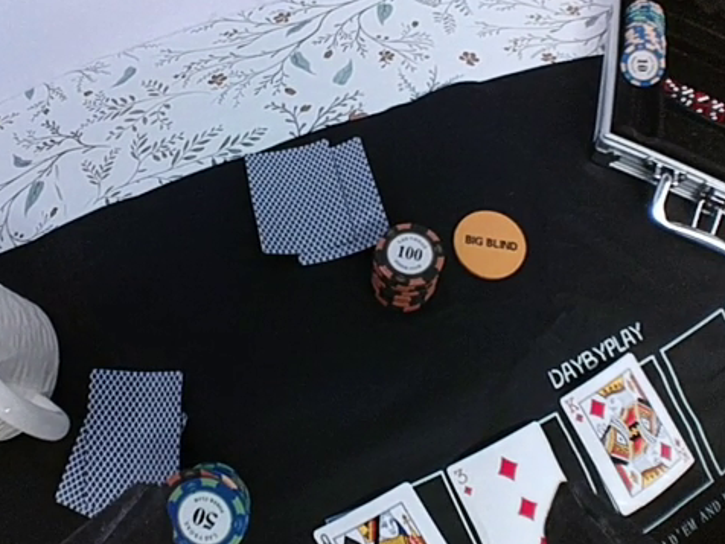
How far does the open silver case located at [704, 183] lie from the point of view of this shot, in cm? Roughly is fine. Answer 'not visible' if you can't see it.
32 centimetres

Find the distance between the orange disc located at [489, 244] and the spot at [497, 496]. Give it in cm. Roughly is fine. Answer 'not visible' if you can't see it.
16 centimetres

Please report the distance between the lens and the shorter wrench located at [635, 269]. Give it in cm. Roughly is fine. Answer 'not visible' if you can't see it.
not visible

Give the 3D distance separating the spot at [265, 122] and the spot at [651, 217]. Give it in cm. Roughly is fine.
30 centimetres

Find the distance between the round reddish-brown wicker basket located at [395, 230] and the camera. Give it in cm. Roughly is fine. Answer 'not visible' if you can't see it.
not visible

